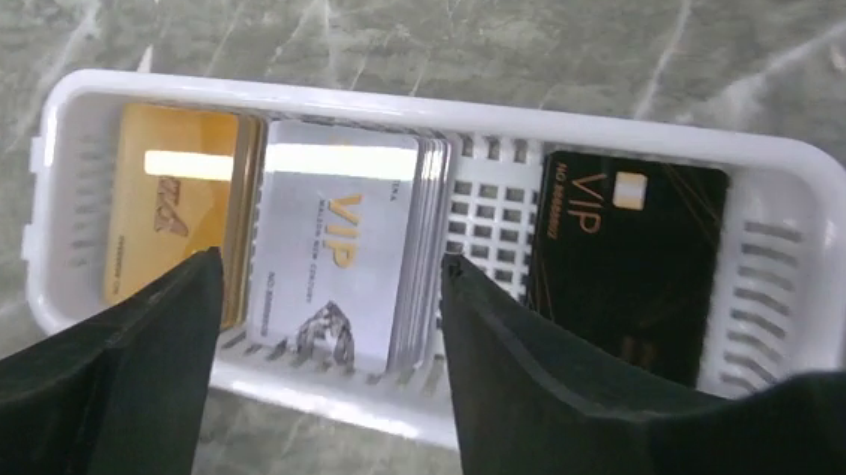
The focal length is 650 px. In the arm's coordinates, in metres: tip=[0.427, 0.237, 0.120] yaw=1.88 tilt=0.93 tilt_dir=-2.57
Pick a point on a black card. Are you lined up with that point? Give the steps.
Black card: pixel (627, 247)
Where the gripper would land, going straight down: (419, 240)
Gap right in the picture: about 0.069 m
Gap up in the picture: about -0.001 m
Picture right, in the arm's axes = (cos(yaw), sin(yaw)) = (cos(1.88), sin(1.88)) = (-0.304, 0.953)
Picture up, in the arm's axes = (-sin(yaw), cos(yaw)) = (-0.953, -0.304)
Move = gap right * picture right + gap up * picture up = 0.069 * (-0.304, 0.953) + (-0.001) * (-0.953, -0.304) = (-0.020, 0.066) m
Target = tip + move = (0.427, 0.237) + (-0.020, 0.066) = (0.407, 0.303) m
Distance to move = sqrt((-0.020)^2 + 0.066^2) = 0.069 m
Lined up (within 0.02 m)? 0.069 >= 0.02, so no
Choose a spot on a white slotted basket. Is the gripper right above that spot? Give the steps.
White slotted basket: pixel (821, 202)
Where the gripper would land, going straight down: (419, 240)
Gap right in the picture: about 0.118 m
Gap up in the picture: about 0.014 m
Picture right, in the arm's axes = (cos(yaw), sin(yaw)) = (cos(1.88), sin(1.88)) = (-0.304, 0.953)
Picture up, in the arm's axes = (-sin(yaw), cos(yaw)) = (-0.953, -0.304)
Move = gap right * picture right + gap up * picture up = 0.118 * (-0.304, 0.953) + 0.014 * (-0.953, -0.304) = (-0.049, 0.108) m
Target = tip + move = (0.427, 0.237) + (-0.049, 0.108) = (0.378, 0.345) m
Distance to move = sqrt((-0.049)^2 + 0.108^2) = 0.119 m
Lined up (within 0.02 m)? 0.119 >= 0.02, so no
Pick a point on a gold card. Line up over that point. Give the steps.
Gold card: pixel (171, 209)
Where the gripper would land, going straight down: (419, 240)
Gap right in the picture: about -0.102 m
Gap up in the picture: about 0.010 m
Picture right, in the arm's axes = (cos(yaw), sin(yaw)) = (cos(1.88), sin(1.88)) = (-0.304, 0.953)
Picture up, in the arm's axes = (-sin(yaw), cos(yaw)) = (-0.953, -0.304)
Move = gap right * picture right + gap up * picture up = -0.102 * (-0.304, 0.953) + 0.010 * (-0.953, -0.304) = (0.021, -0.100) m
Target = tip + move = (0.427, 0.237) + (0.021, -0.100) = (0.448, 0.137) m
Distance to move = sqrt(0.021^2 + (-0.100)^2) = 0.102 m
Lined up before moving (within 0.02 m)? 0.102 >= 0.02, so no
